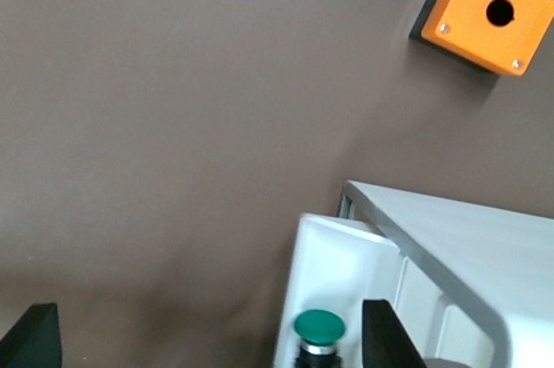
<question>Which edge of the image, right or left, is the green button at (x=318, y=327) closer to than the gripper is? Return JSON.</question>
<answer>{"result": "right"}</answer>
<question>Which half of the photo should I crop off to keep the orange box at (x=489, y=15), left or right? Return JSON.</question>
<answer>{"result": "left"}</answer>
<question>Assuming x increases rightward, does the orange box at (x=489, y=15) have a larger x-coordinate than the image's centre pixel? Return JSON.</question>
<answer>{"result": "yes"}</answer>
